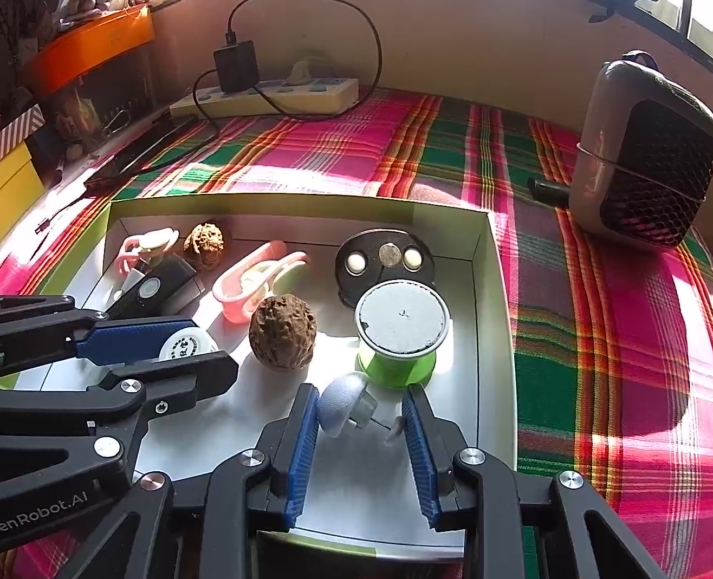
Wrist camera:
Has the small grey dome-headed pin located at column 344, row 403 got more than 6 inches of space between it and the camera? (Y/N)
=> N
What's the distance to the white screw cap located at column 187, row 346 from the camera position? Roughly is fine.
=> 5 inches
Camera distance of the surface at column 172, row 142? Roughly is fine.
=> 13 inches
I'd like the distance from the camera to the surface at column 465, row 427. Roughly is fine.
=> 5 inches
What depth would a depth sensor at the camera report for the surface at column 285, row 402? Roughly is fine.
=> 5 inches
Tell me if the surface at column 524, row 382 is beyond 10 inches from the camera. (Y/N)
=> N
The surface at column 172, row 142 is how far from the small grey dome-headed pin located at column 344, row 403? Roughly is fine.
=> 15 inches
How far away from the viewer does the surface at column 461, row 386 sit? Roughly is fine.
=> 5 inches
